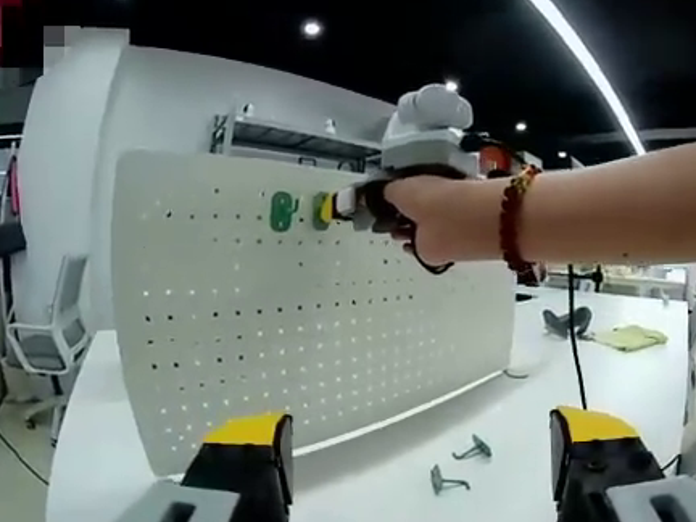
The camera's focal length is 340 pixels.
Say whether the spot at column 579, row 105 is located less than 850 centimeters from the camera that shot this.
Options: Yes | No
Yes
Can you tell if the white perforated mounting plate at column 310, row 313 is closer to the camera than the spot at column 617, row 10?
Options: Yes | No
Yes
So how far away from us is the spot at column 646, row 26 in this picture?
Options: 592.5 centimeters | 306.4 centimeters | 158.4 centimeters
158.4 centimeters
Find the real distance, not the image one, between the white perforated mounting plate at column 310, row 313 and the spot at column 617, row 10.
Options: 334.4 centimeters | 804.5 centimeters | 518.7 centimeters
334.4 centimeters
